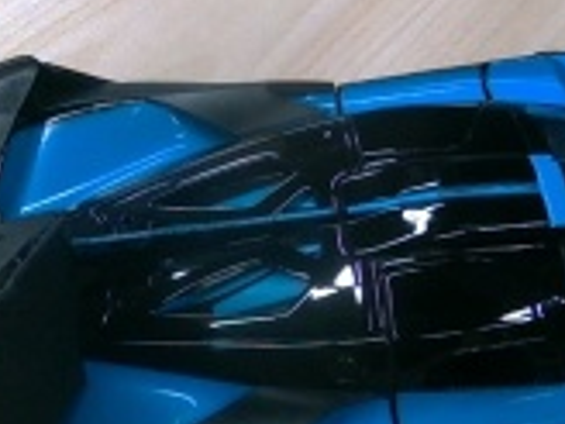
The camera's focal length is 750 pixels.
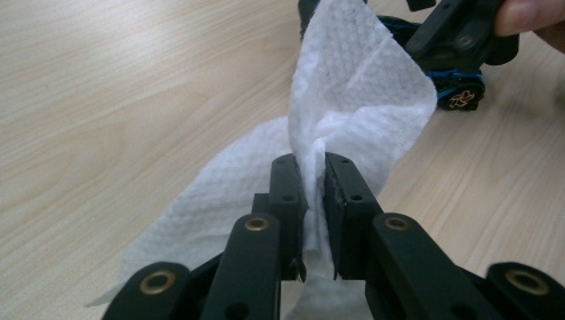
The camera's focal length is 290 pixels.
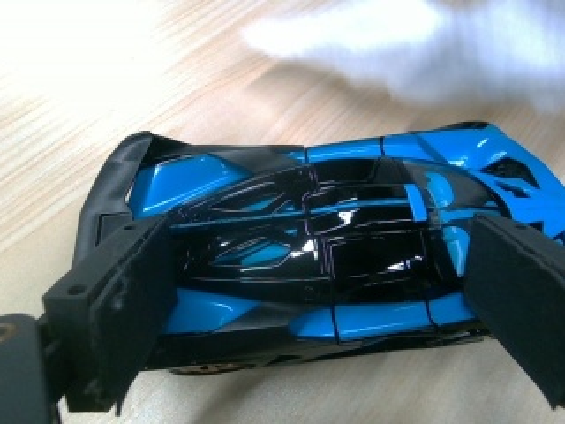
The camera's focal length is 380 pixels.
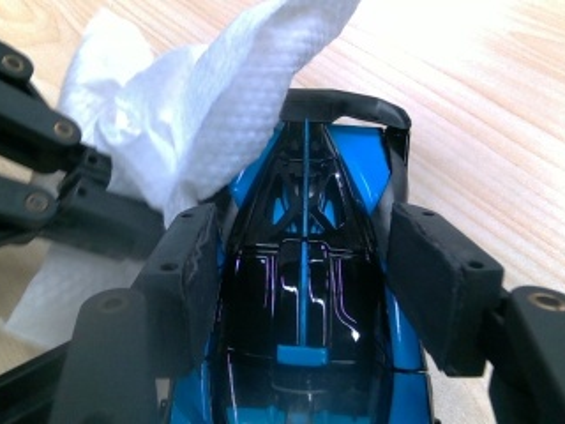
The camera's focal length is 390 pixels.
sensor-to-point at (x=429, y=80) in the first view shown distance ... 12.5 cm
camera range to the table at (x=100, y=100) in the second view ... 17.7 cm
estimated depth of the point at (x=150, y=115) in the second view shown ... 17.6 cm
